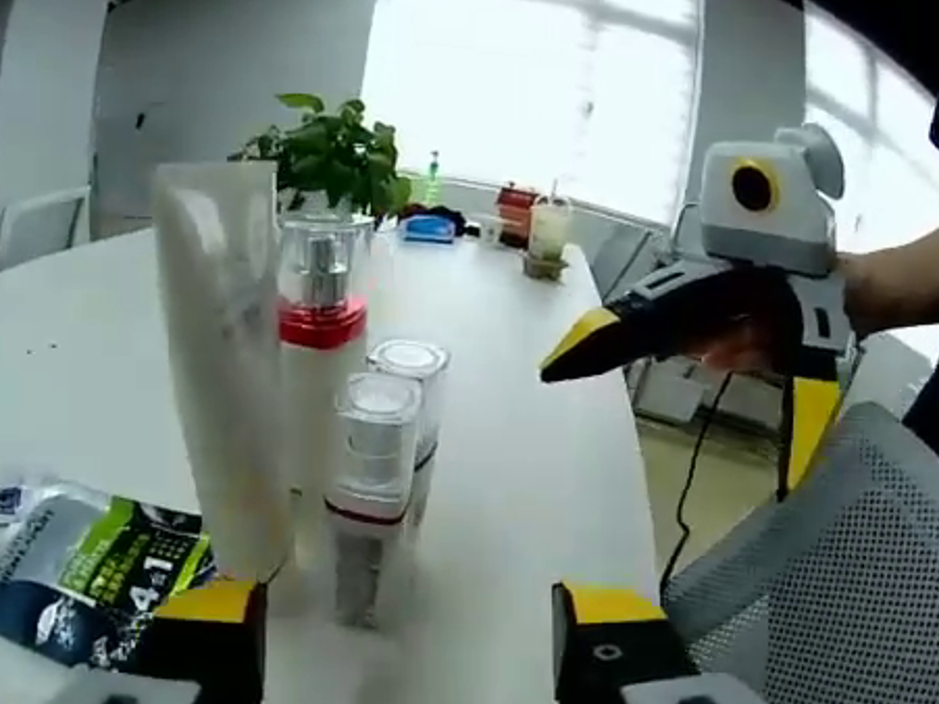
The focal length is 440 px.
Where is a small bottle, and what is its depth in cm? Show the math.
Position in the image: (367, 498)
Edge pixels: (328, 495), (406, 504)
Size in pixels = sqrt((406 - 328)**2 + (504 - 495)**2) = 79 px
Real size ~ 2.7 cm
Depth = focal length * real size / size in pixels = 440 * 2.7 / 79 = 15.0 cm
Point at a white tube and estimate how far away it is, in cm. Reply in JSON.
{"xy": [215, 211], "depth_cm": 9.7}
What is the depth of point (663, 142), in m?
1.718
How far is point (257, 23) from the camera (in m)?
1.929
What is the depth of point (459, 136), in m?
2.045
